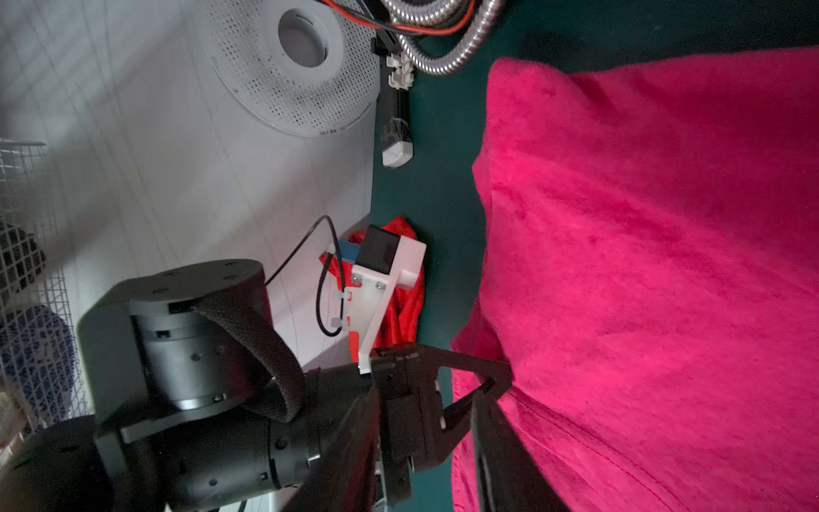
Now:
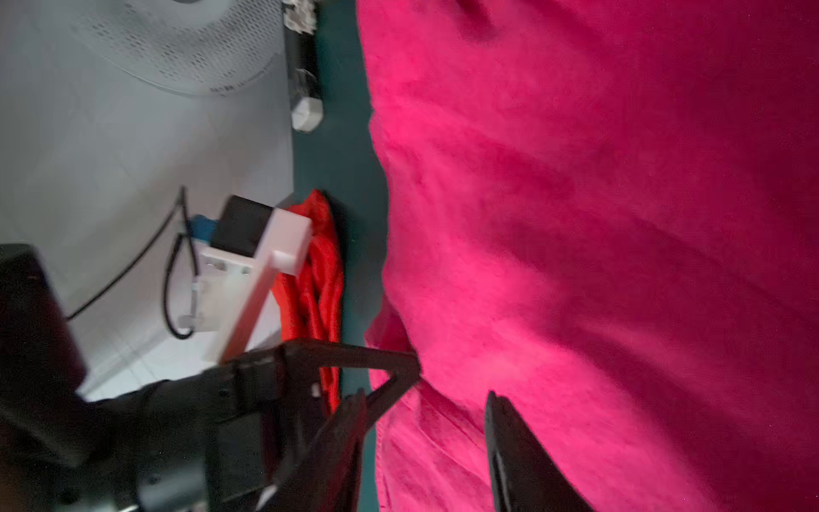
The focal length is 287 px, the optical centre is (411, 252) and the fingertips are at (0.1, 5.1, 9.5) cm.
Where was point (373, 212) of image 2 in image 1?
[457, 240]
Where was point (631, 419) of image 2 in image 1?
[738, 418]
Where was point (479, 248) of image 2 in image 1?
[586, 275]
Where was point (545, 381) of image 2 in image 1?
[650, 387]
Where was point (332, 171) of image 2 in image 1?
[415, 202]
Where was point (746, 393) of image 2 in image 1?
out of view
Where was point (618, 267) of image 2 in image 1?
[730, 296]
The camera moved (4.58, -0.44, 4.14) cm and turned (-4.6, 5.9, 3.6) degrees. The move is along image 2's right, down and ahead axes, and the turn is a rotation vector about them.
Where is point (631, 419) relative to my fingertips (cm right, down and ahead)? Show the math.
Same point in image 1: (738, 418)
Lens distortion: small
Without the rotation = (738, 418) rotated by (4.6, -5.9, -3.6) degrees = (675, 357)
Disparity in y = 357 - 419 = -62 px
Pixels from centre = 357 - 252 = 105 px
Depth = (focal length * move down - pixels from centre * move ahead) / disparity = (287 * (-0.44) - 105 * 4.14) / (-62) = (-126.28 - 434.7) / (-62) = -560.98 / (-62) = 9.0 cm
Right of the camera ~ 6.9 cm
Down from the camera ~ 4.9 cm
Offset = (right, down, depth) - fingertips = (6.9, 4.9, 9.0) - (0.1, 5.1, 9.5) = (6.8, -0.2, -0.5) cm
Between the fingers? no
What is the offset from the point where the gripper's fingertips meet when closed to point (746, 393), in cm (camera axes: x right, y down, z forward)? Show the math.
Same point in image 1: out of view, so can't triangulate
Estimated depth ~ 7.6 cm
Right of the camera ~ 8.9 cm
Down from the camera ~ 3.5 cm
Offset = (right, down, depth) - fingertips = (8.9, 3.5, 7.6) - (0.1, 5.1, 9.5) = (8.8, -1.6, -1.9) cm
Between the fingers? no
